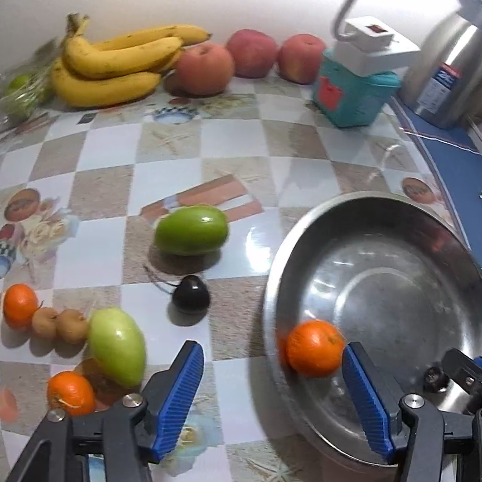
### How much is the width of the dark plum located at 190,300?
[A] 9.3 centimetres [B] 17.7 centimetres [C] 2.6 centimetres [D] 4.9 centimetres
[C]

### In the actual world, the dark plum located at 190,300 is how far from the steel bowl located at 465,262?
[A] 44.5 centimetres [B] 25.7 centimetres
[B]

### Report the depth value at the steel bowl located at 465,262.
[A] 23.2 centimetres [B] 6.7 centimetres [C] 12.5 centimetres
[A]

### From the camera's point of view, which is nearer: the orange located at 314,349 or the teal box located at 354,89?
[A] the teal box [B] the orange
[B]

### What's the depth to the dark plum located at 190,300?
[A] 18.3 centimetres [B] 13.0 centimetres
[A]

